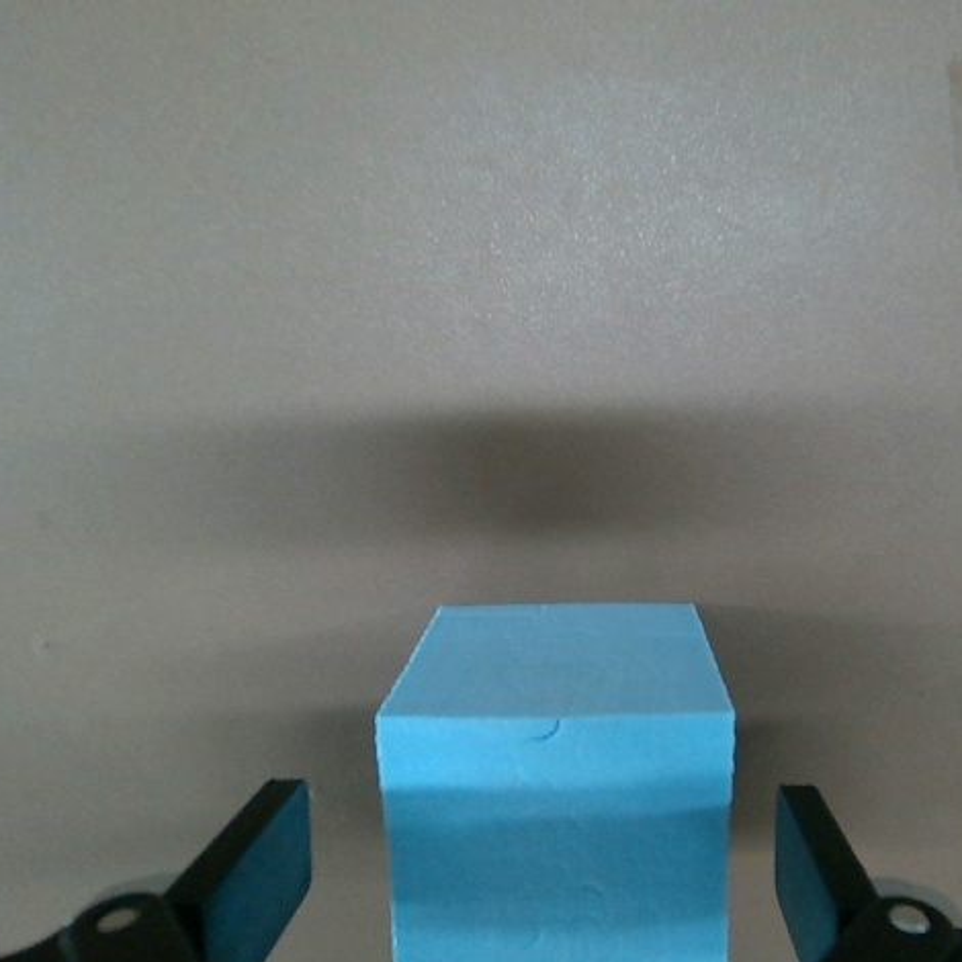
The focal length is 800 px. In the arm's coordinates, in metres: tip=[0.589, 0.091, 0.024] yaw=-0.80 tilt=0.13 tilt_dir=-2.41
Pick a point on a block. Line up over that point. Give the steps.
Block: pixel (555, 809)
Spot straight below the gripper: (546, 800)
Offset right in the image ≈ 0.004 m
Offset up in the image ≈ 0.014 m
Image right, in the arm's axes = (cos(yaw), sin(yaw)) = (cos(-0.80), sin(-0.80)) = (0.697, -0.717)
Image up, in the arm's axes = (-sin(yaw), cos(yaw)) = (0.717, 0.697)
Move = offset right × image right + offset up × image up = 0.004 × (0.697, -0.717) + 0.014 × (0.717, 0.697) = (0.013, 0.007) m
Target = tip + move = (0.589, 0.091) + (0.013, 0.007) = (0.602, 0.098) m
Distance to move = √(0.013² + 0.007²) = 0.015 m
Lined up before the move (within 0.02 m)? 0.015 < 0.02, so yes
